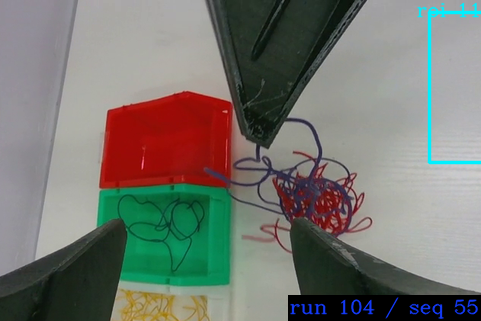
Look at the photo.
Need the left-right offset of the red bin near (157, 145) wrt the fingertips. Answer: left 8.3 cm
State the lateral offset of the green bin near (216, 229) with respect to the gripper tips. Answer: right 0.9 cm
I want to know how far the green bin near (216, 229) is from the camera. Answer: approx. 41.2 cm
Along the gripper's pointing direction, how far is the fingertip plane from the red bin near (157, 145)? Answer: approx. 30.4 cm
